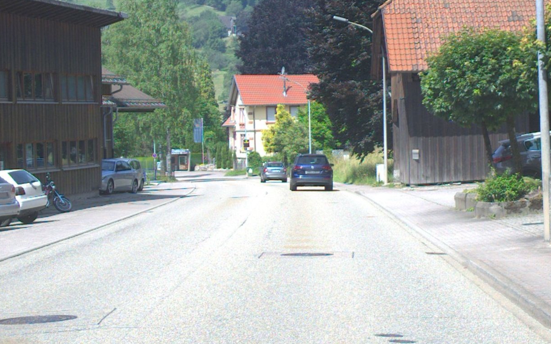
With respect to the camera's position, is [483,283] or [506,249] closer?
[483,283]

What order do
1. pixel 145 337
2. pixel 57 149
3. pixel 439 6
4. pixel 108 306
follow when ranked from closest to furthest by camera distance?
pixel 145 337 → pixel 108 306 → pixel 57 149 → pixel 439 6

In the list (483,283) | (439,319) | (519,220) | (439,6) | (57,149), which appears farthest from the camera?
(439,6)

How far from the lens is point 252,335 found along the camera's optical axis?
13187 mm

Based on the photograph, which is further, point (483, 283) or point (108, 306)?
point (483, 283)

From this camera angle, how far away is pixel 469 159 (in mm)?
60754

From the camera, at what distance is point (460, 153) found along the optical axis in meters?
60.7

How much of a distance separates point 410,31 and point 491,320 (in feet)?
154

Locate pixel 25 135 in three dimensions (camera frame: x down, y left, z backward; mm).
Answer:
(-1226, 8299, -51710)

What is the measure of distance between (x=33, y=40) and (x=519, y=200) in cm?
2467

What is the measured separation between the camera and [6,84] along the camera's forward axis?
164 ft

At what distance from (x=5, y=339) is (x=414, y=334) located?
138 inches

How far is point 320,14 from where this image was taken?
76791 mm

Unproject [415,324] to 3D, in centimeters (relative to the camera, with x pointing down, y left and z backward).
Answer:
(138, -127, -1409)

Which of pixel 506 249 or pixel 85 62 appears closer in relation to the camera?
pixel 506 249

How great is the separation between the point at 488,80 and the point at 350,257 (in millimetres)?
9889

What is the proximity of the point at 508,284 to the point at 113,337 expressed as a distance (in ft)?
20.3

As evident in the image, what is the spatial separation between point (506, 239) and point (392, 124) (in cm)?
4893

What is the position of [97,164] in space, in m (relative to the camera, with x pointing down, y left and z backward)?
(-0.26, 6.74, -58.73)

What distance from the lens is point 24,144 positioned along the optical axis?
51.9 m

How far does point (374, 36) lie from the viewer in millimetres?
75406

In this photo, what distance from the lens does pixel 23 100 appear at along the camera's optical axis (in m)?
51.7

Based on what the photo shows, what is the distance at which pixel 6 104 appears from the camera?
50156mm
